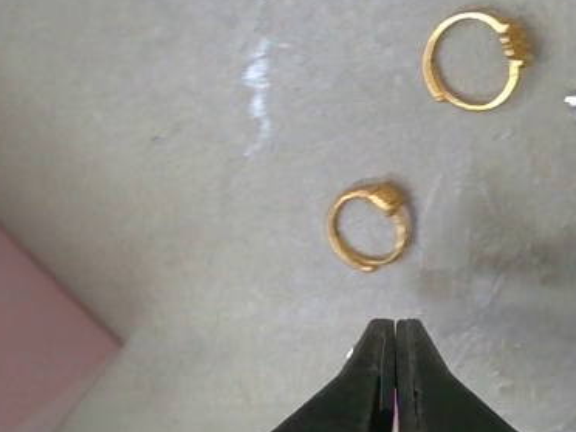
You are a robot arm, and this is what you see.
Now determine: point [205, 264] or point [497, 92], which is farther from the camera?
point [205, 264]
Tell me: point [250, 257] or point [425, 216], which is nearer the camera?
point [425, 216]
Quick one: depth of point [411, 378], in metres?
roughly 0.102 meters
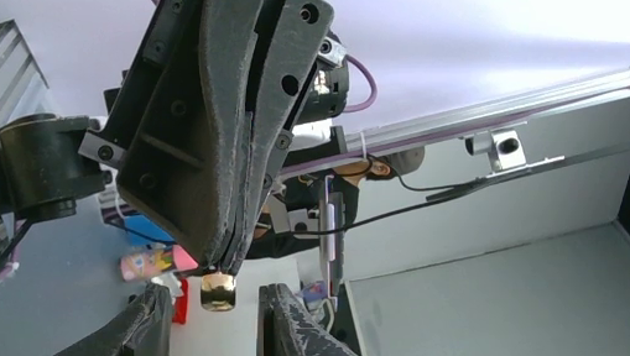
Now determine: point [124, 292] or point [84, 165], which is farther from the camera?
point [124, 292]
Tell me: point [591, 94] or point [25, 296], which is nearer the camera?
point [25, 296]
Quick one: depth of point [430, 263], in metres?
roughly 3.442 meters
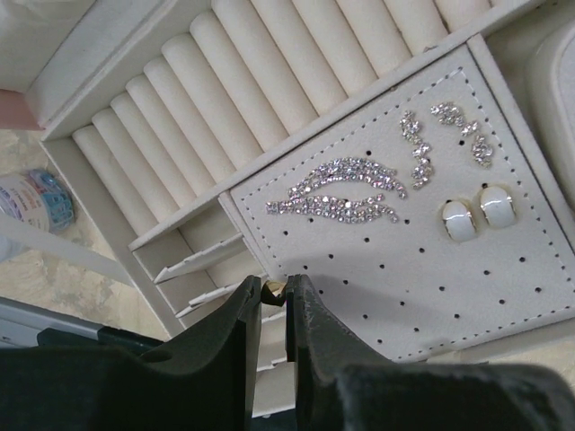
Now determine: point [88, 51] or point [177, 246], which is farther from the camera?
point [177, 246]
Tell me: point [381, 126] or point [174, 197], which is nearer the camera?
point [381, 126]
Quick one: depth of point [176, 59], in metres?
roughly 0.158 meters
